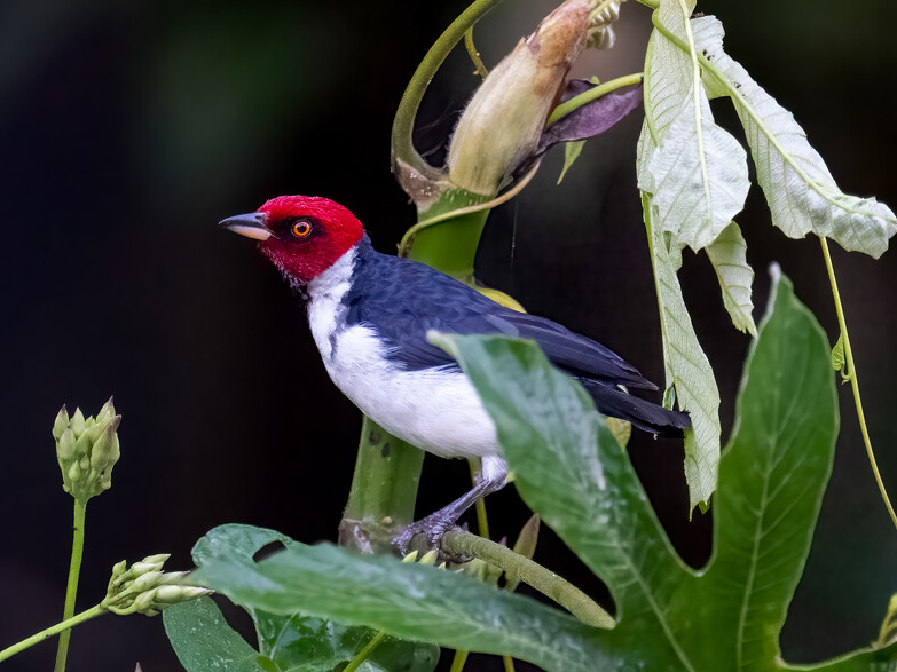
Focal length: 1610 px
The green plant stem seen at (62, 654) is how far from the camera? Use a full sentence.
Seen from the camera, the green plant stem seen at (62, 654) lies at a depth of 45.8 centimetres.
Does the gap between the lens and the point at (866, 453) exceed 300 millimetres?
Yes.
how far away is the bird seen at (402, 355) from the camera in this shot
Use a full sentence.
The camera sees the bird seen at (402, 355) at a depth of 54.0 centimetres.
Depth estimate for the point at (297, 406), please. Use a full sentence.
From where the picture was taken, the point at (297, 406) is about 59.9 centimetres away.
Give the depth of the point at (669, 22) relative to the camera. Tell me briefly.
The point at (669, 22) sits 45.9 centimetres from the camera.
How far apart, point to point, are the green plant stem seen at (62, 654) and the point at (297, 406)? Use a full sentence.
As the crow flies, the green plant stem seen at (62, 654) to the point at (297, 406) is 17.2 centimetres.
